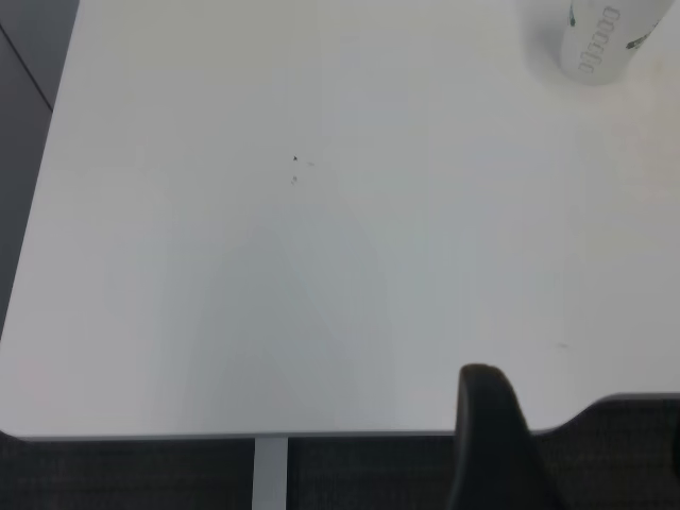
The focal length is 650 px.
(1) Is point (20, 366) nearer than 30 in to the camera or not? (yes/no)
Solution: yes
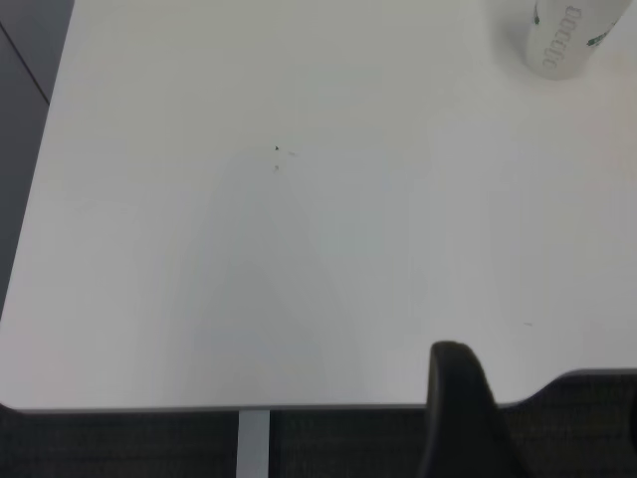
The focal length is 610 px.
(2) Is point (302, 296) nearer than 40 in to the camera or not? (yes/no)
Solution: yes
